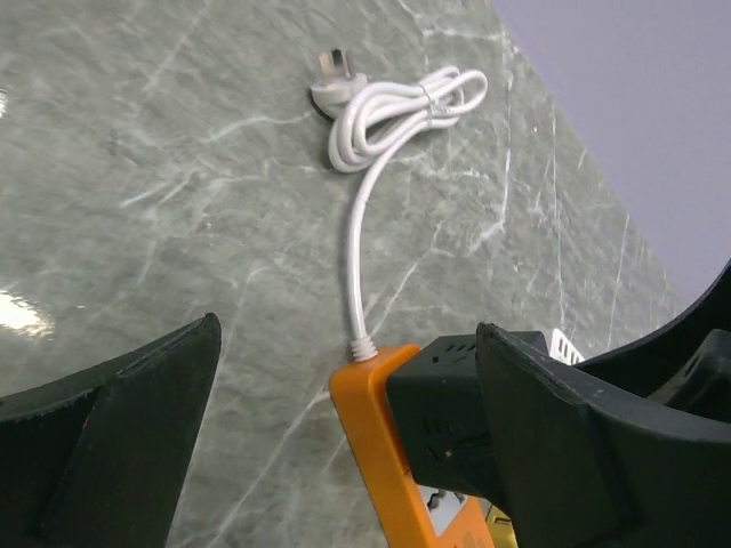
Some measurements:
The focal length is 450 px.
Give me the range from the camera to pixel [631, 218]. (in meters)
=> About 0.695 m from the camera.
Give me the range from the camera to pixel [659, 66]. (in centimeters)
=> Estimated at 51.1 cm.
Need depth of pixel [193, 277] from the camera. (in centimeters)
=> 20.7 cm or so.
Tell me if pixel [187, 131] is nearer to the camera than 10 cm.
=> No.
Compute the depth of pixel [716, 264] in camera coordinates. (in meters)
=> Estimated at 0.733 m.
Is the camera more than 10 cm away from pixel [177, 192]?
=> Yes.
